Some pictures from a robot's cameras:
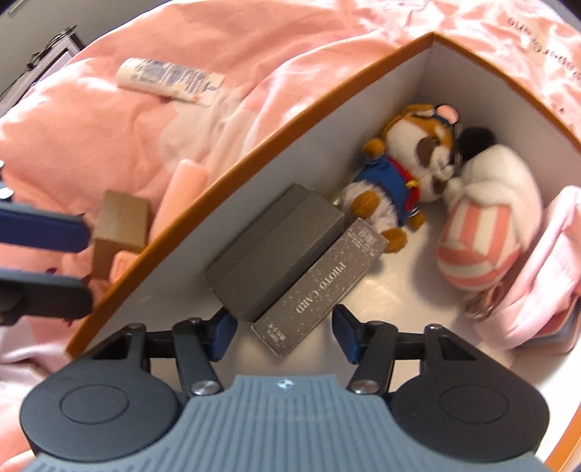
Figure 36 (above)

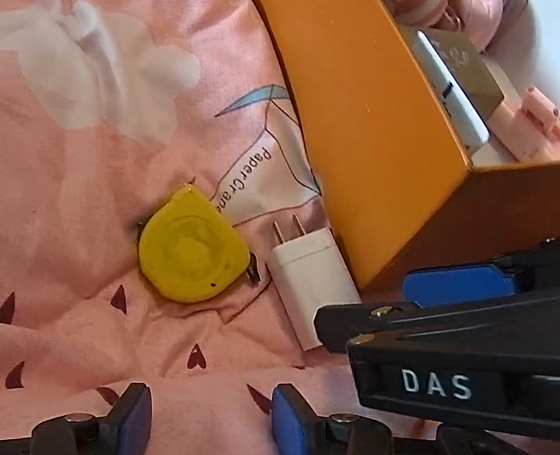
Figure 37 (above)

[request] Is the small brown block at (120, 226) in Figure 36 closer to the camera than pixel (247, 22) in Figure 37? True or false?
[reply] true
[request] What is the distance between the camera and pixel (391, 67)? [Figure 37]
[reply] approx. 20.4 centimeters
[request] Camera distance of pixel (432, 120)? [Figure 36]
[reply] approx. 16.4 centimeters
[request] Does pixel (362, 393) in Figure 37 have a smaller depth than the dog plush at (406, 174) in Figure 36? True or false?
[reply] true
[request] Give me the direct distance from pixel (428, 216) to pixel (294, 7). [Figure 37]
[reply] approx. 16.5 centimeters
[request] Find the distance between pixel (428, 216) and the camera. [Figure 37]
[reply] approx. 19.3 centimeters
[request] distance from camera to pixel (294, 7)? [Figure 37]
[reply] approx. 28.8 centimeters
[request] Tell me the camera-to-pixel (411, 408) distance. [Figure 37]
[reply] approx. 12.1 centimeters
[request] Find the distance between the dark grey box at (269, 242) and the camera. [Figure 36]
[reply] approx. 13.2 centimeters
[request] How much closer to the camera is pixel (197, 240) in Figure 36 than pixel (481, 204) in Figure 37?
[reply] 7.8 centimeters
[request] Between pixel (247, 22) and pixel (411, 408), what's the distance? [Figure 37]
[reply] approx. 27.1 centimeters
